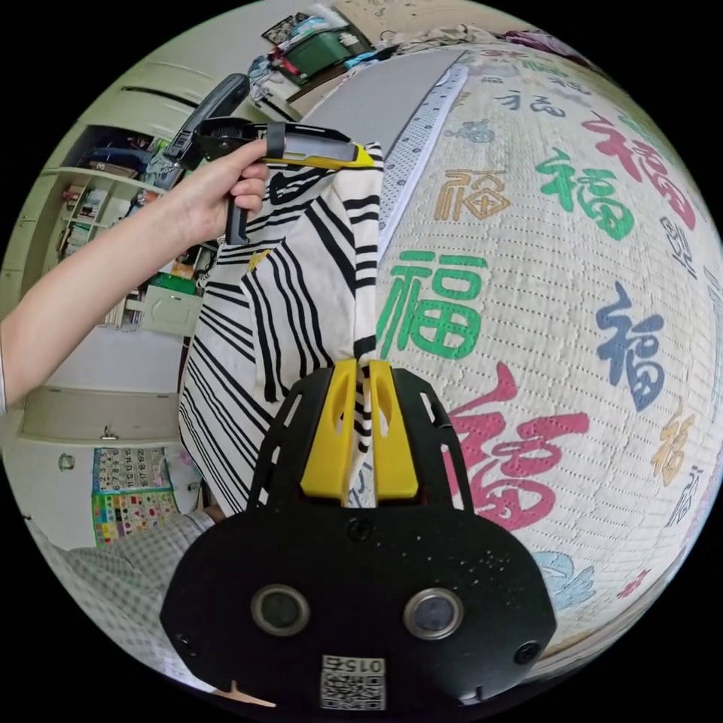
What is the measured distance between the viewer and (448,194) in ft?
0.51

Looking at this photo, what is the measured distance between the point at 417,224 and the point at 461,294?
8.7 centimetres

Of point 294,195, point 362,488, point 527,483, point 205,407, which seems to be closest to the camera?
point 527,483

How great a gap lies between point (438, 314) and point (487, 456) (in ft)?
0.37

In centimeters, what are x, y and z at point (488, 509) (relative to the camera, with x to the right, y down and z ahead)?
(9.5, 10.8, 12.3)

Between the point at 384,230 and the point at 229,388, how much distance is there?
0.32m

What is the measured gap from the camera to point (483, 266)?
140 mm

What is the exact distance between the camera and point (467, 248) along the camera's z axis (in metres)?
0.15

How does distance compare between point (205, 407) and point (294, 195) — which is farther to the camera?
point (205, 407)

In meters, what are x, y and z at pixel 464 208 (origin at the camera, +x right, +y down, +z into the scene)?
(0.091, -0.143, 0.148)

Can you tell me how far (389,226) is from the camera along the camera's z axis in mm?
185

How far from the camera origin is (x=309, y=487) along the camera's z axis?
59 millimetres

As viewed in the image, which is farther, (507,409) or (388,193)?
(388,193)

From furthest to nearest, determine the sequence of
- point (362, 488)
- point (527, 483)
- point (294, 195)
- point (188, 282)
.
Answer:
1. point (188, 282)
2. point (294, 195)
3. point (362, 488)
4. point (527, 483)

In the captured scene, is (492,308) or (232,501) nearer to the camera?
(492,308)

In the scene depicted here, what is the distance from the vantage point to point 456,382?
0.15m

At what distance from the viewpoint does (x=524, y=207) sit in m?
0.12

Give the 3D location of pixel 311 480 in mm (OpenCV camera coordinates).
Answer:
(-17, 36, 61)

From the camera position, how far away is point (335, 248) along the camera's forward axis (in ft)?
0.63

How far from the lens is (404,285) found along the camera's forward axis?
0.18 meters

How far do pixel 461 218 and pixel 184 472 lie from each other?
2038mm

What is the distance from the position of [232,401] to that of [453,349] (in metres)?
0.32

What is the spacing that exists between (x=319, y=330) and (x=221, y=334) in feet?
0.85
